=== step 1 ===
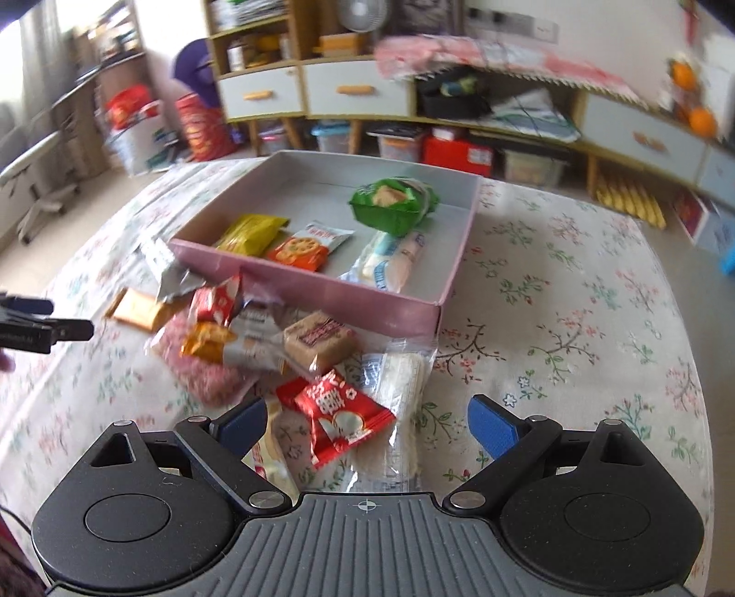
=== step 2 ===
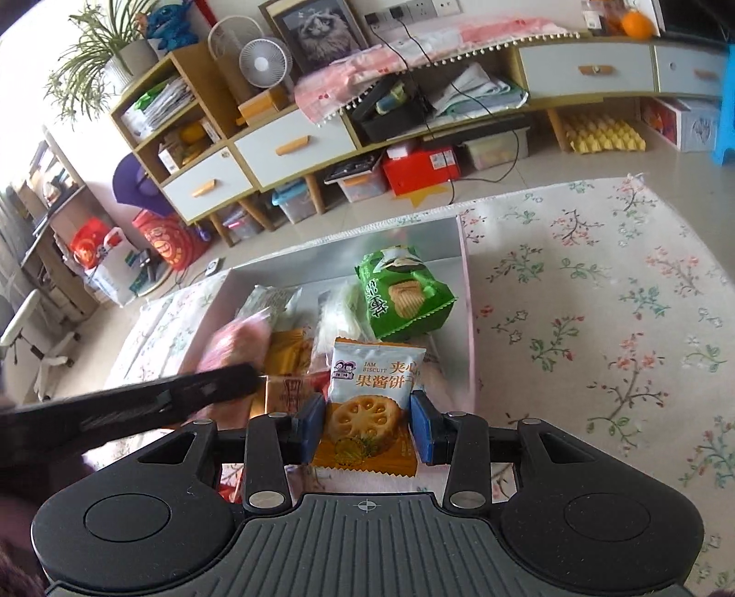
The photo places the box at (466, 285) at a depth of 22.0 centimetres.
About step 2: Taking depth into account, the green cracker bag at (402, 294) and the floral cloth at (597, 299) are 15.2 centimetres apart.
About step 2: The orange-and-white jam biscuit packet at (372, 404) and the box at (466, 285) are 12.3 centimetres apart.
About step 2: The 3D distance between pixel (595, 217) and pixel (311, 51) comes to 111.9 centimetres.
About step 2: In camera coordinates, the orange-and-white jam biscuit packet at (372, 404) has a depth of 13.0 centimetres.
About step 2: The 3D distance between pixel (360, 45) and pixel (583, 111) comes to 80.9 centimetres.
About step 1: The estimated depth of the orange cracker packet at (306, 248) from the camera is 29.9 centimetres.
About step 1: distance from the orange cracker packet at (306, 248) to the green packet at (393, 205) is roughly 8.8 centimetres
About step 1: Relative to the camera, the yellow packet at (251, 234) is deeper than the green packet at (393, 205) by 4.0 centimetres.
